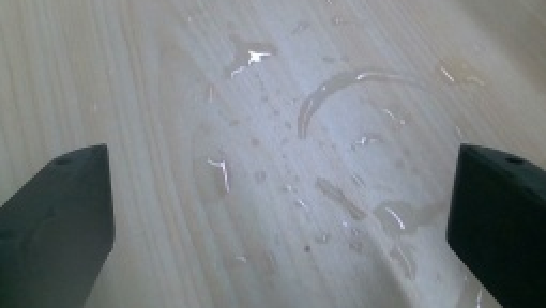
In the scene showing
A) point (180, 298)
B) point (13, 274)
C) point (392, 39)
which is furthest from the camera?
point (392, 39)

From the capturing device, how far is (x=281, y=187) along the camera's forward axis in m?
0.14

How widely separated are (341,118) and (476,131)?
43mm

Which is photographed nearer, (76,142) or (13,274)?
(13,274)

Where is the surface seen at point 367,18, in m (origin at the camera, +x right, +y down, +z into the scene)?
(0.035, -0.051, 0.176)

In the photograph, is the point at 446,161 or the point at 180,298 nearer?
the point at 180,298

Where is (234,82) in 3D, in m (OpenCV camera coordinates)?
(-0.014, -0.025, 0.162)

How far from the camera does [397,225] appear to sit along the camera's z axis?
140 millimetres

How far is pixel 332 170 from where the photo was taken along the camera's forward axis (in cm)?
14.8

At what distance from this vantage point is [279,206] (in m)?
0.14

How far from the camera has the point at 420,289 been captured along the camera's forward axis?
0.13 meters

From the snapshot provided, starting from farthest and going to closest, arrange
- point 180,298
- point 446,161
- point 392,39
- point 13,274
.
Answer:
point 392,39 > point 446,161 > point 180,298 > point 13,274

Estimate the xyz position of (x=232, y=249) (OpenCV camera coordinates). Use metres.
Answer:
(-0.012, 0.028, 0.136)

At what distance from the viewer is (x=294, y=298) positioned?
0.13 m

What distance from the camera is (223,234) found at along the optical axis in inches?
5.42

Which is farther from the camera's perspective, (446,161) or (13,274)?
(446,161)

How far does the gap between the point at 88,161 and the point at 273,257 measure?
0.06 m

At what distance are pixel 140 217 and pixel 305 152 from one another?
0.181 ft

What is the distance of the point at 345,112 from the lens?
0.16 m

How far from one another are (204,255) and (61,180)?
0.199ft

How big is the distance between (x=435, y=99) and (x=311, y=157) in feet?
0.16

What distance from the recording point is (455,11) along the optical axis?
177mm
